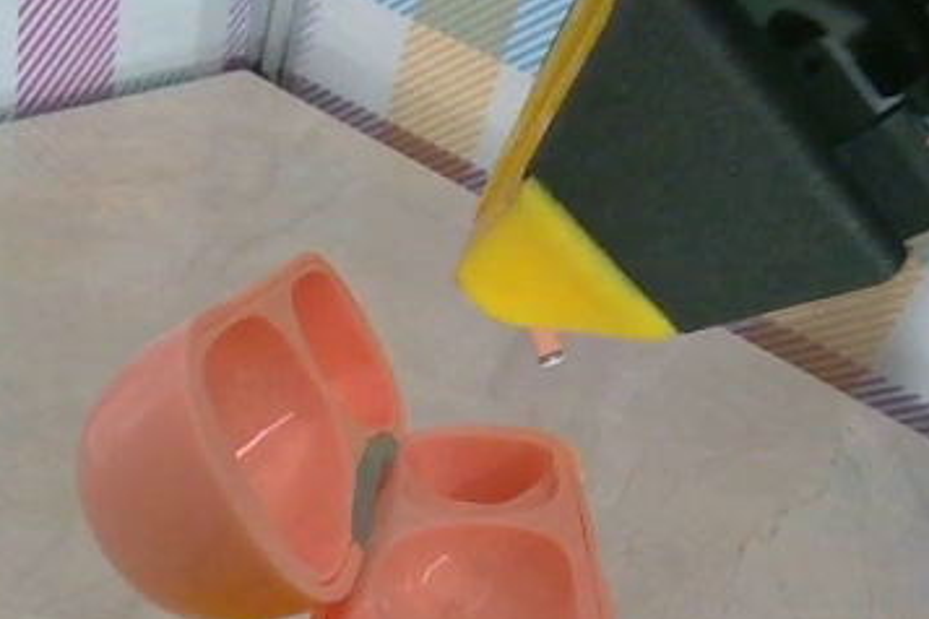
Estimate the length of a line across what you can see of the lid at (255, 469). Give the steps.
Real span ≈ 2.1 cm
Endpoints: (174, 330), (331, 600)
Apparent span = √((331 - 174)² + (600 - 330)²) = 312 px
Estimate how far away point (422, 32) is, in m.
0.828
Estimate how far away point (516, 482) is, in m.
0.096
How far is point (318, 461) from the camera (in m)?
0.081
